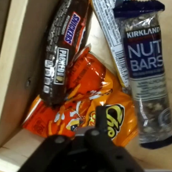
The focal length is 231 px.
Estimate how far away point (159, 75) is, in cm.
21.1
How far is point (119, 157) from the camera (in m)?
0.097
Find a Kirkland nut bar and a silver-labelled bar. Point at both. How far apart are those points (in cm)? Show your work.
Kirkland nut bar: pixel (146, 61), depth ≈ 20.8 cm
Silver-labelled bar: pixel (111, 21), depth ≈ 21.7 cm
Offset across the image ≈ 5.0 cm
Depth offset = 21.7 - 20.8 = 0.9 cm
Straight-line distance = √(offset across the image² + depth offset²) = √(5.0² + 0.9²) = 5.1 cm
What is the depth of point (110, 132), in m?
0.243
